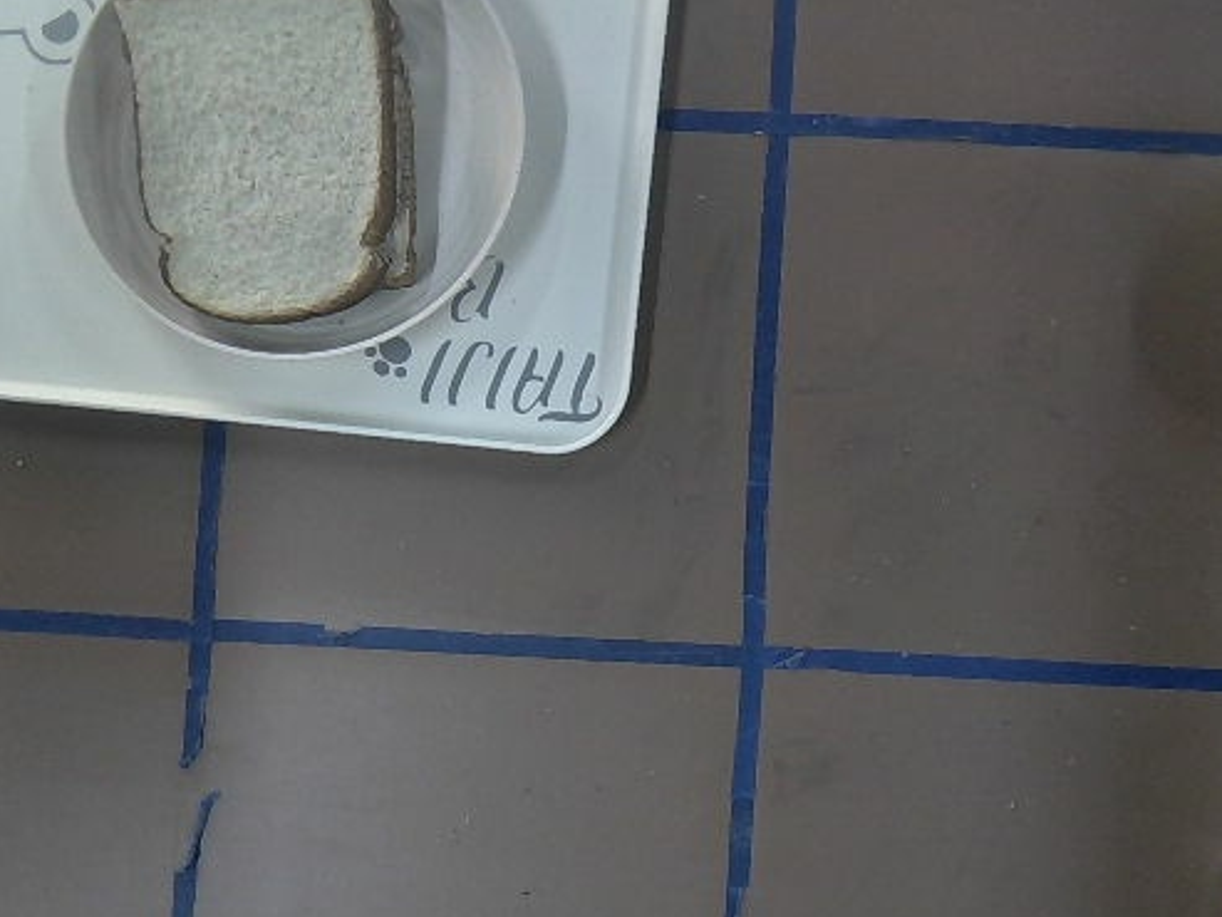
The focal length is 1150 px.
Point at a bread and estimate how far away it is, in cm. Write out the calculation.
Position in the image: (271, 85)
Opposite edges: (139, 167), (409, 129)
Size in the image = sqrt((409 - 139)^2 + (167 - 129)^2) = 273 px
Real size: about 11.1 cm
Depth = focal length * real size / size in the image = 1150 * 11.1 / 273 = 46.8 cm
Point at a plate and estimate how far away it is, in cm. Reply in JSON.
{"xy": [459, 53], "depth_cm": 51.6}
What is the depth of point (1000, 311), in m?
0.509
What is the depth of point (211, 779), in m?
0.507
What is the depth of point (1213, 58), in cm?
51.0
